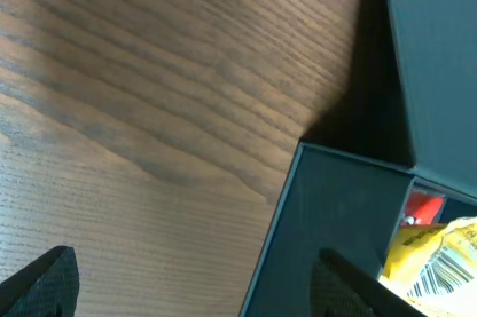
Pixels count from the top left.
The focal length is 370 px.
The lateral move that lines the hand up with the yellow packet at x=438, y=274 is 13.8 centimetres right.
Only counting the approach direction, the yellow packet at x=438, y=274 is forward of the fingertip plane by 7.9 centimetres.
From the hand camera's perspective, the yellow packet at x=438, y=274 is offset from the gripper centerline by 8.7 centimetres down.
